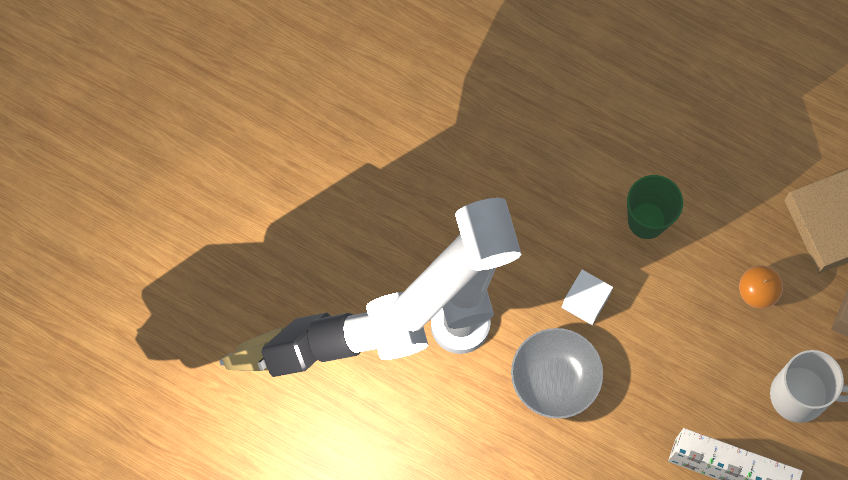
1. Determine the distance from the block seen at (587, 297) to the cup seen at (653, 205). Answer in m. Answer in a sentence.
The distance is about 0.20m.
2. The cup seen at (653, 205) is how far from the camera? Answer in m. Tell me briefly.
Close to 3.16m.
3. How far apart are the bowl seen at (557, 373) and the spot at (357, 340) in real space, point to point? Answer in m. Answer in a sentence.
It's about 0.43m.
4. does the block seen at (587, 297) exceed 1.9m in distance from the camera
yes
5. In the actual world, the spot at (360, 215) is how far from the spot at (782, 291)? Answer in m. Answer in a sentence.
I get 0.66m.
